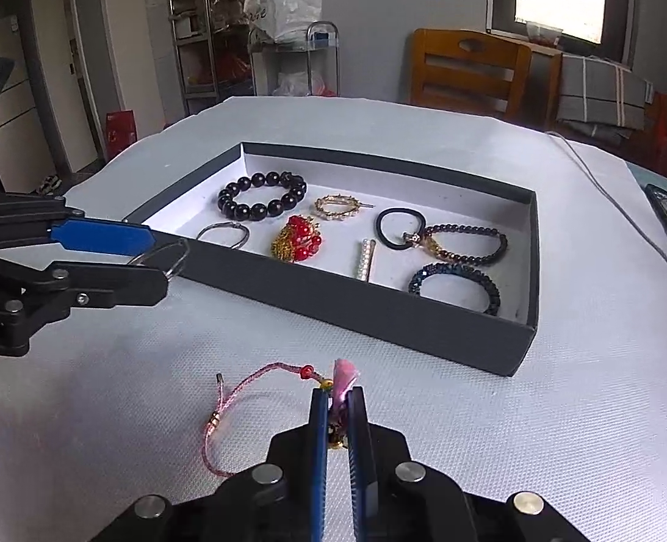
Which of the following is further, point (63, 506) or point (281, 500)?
point (63, 506)

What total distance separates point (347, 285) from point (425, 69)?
124.2 centimetres

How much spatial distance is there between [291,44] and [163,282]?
1.254 meters

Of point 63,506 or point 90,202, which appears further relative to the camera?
point 90,202

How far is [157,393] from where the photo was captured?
0.187m

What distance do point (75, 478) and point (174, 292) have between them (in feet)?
0.485

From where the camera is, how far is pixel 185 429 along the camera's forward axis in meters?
0.169

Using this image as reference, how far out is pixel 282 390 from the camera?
0.189m

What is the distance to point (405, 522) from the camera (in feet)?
0.201

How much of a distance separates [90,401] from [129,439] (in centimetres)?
4.3

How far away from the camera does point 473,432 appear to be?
0.164 meters

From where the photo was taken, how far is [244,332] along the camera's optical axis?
0.223m

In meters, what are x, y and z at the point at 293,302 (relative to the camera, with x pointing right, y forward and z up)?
(-0.024, 0.226, -0.019)

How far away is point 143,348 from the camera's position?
0.213 meters

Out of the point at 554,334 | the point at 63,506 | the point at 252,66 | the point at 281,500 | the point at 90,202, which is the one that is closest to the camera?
the point at 281,500

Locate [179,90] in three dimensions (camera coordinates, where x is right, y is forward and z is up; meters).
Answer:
(-1.102, 2.333, 1.336)

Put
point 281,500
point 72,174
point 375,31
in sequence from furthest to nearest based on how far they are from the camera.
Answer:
point 72,174
point 375,31
point 281,500

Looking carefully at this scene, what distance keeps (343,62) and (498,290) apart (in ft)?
4.307

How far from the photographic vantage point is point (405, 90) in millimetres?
1292

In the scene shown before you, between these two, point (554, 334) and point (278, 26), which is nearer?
point (554, 334)

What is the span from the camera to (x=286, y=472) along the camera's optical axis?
0.074 meters

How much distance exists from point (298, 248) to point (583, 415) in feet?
0.707

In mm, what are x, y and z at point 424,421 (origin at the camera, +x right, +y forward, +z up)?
(45, 171, -74)
